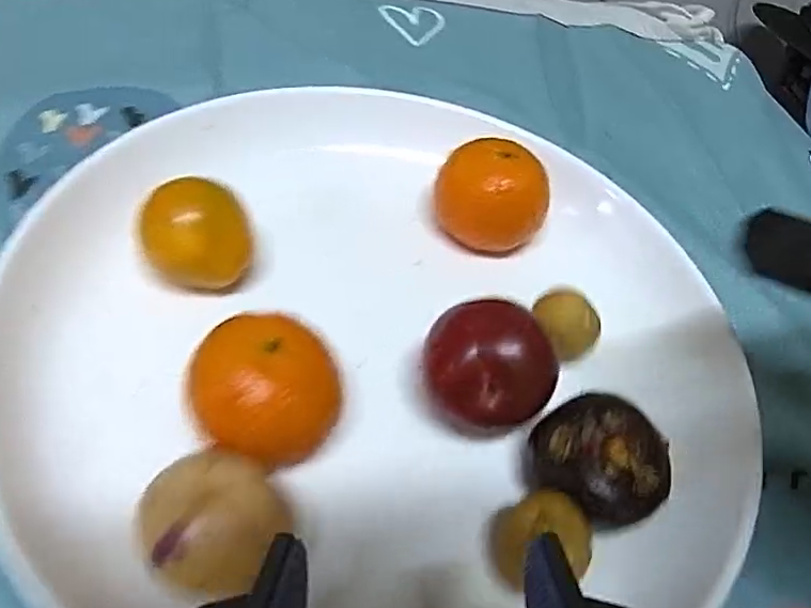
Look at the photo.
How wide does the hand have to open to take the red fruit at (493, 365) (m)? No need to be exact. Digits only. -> 0.04
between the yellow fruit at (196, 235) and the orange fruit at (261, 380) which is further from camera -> yellow fruit
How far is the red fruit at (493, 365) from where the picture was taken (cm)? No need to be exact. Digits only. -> 19
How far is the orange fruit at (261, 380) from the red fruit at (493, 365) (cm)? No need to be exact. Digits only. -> 7
